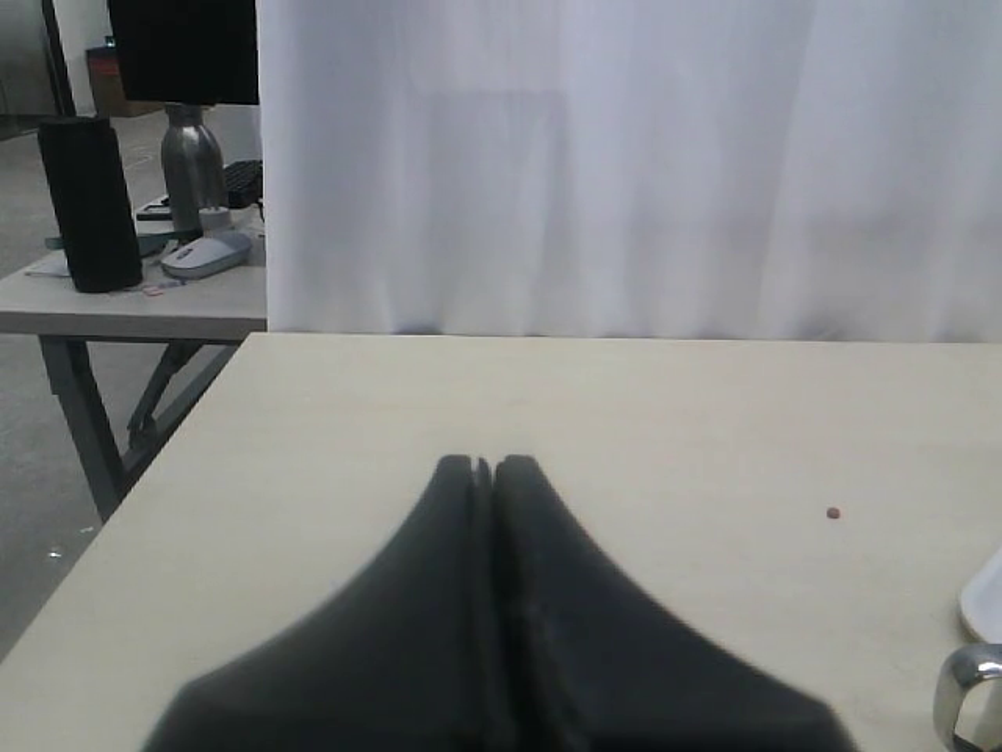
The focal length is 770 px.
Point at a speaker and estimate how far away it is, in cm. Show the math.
Pixel: (82, 157)
Opposite edges: (73, 118), (108, 290)
Size in the image = sqrt((108 - 73)^2 + (290 - 118)^2) = 176 px
Actual size: about 18.8 cm
Depth = focal length * actual size / size in the image = 770 * 18.8 / 176 = 82.2 cm
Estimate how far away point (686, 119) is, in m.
0.614
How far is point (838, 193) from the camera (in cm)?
64.0
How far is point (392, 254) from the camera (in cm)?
67.6
